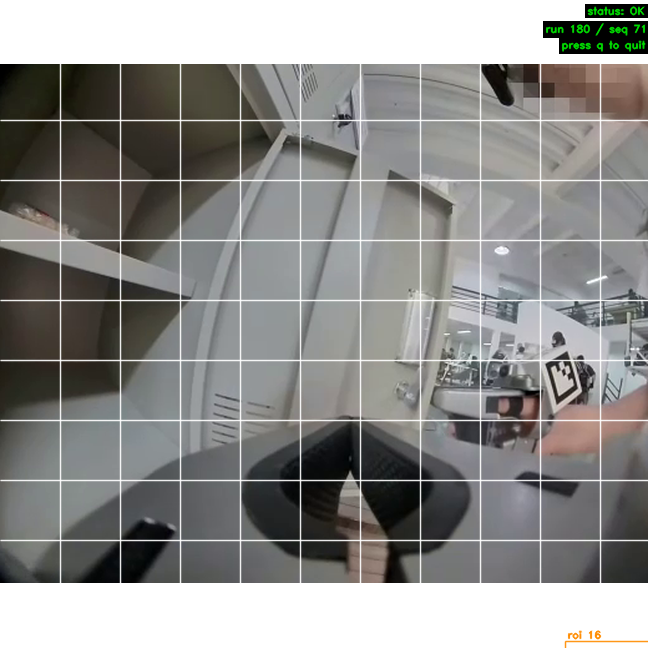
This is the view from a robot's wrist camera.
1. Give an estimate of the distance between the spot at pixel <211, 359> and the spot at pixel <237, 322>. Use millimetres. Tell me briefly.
That's roughly 47 mm.
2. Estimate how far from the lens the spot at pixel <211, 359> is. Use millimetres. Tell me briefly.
179 mm, roughly.
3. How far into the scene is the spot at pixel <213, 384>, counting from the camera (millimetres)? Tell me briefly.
Roughly 179 mm from the viewpoint.
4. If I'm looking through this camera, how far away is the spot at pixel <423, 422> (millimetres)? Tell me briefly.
It's about 190 mm away.
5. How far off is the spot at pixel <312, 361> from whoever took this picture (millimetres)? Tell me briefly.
Looks like 178 mm.
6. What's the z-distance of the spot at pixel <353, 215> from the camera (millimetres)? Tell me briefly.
The depth is 185 mm.
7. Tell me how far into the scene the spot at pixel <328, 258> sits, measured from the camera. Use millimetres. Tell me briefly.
The camera is 182 mm from the spot at pixel <328, 258>.
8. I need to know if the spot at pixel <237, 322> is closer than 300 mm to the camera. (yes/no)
yes
